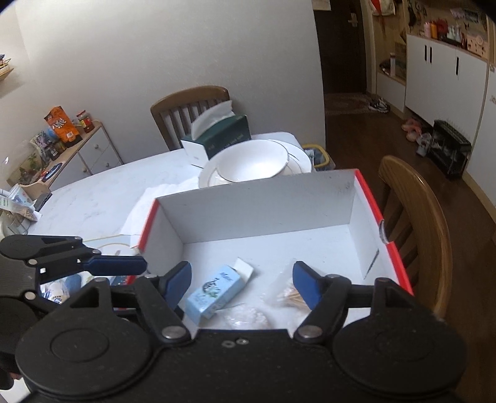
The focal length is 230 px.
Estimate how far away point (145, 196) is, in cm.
51.0
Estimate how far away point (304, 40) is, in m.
0.884
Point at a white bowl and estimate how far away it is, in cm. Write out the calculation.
Position in the image: (250, 160)
Edges: (217, 164), (288, 154)
Size in pixels = sqrt((288 - 217)^2 + (164 - 154)^2) = 72 px
Real size: about 11.6 cm
Distance from the camera = focal length * real size / size in pixels = 230 * 11.6 / 72 = 37.1 cm
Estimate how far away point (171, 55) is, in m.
0.922
